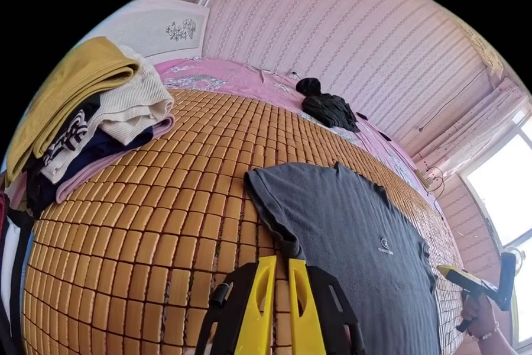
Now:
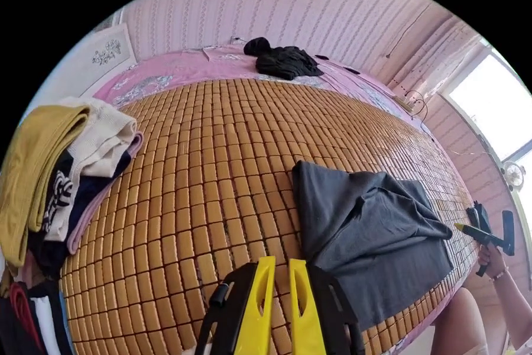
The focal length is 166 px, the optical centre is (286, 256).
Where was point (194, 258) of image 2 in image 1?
[170, 269]
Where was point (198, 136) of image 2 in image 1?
[226, 145]
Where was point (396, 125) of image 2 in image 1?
[412, 197]
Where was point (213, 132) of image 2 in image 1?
[242, 147]
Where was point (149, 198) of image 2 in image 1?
[152, 185]
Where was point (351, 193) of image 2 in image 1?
moved
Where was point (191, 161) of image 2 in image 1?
[209, 166]
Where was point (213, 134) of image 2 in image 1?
[241, 148]
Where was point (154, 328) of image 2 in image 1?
[101, 326]
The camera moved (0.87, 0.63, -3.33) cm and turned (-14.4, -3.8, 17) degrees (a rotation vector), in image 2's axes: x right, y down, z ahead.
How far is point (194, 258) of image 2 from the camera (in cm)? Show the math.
In image 1: (170, 269)
Lens distortion: too large to triangulate
Depth by eye ≈ 19.9 cm
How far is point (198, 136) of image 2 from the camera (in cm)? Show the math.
In image 1: (226, 145)
Lens distortion: too large to triangulate
Depth by eye ≈ 24.8 cm
